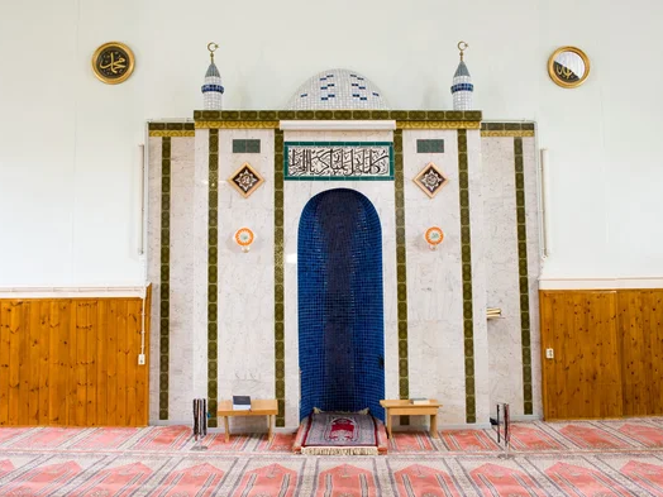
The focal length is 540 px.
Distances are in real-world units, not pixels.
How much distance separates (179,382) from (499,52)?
488 cm

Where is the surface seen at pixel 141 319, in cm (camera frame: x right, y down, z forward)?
(-191, 71, 541)

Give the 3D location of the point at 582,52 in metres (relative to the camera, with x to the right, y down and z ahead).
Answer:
(2.75, -2.15, 5.82)

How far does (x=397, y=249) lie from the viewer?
5184mm

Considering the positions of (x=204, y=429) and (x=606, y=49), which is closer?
(x=204, y=429)

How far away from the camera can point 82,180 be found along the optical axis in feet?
18.6

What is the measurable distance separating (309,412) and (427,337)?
1423 millimetres

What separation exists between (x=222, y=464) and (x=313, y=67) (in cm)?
401

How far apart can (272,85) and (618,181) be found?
387cm

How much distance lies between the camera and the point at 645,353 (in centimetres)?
561

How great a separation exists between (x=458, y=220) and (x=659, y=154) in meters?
2.54

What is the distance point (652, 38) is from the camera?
588 cm

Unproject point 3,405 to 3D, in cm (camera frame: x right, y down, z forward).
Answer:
(-326, 156, 539)

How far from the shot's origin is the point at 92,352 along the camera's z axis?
5.42 m

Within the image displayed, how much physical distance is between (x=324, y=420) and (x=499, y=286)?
2.25 m

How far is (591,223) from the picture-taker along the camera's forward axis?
18.7 feet

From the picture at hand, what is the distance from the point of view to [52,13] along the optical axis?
5828 mm

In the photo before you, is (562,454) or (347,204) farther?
(347,204)

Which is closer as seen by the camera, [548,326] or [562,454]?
[562,454]

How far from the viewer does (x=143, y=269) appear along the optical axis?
551cm

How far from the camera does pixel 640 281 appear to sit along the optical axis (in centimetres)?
566
